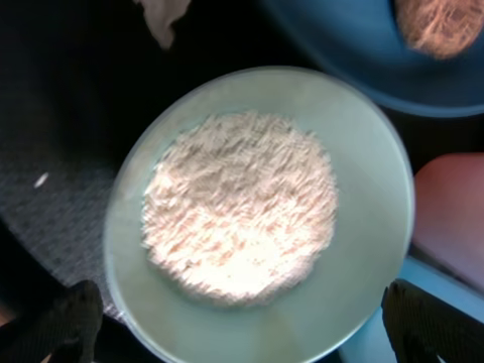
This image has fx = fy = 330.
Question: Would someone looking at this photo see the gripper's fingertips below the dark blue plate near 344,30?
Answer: yes

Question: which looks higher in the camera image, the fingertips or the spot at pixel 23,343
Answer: the fingertips

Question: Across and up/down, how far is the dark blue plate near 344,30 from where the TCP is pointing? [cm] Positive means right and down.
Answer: [4.8, -6.9]

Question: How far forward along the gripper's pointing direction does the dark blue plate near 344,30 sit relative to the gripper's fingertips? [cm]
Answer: 10.1

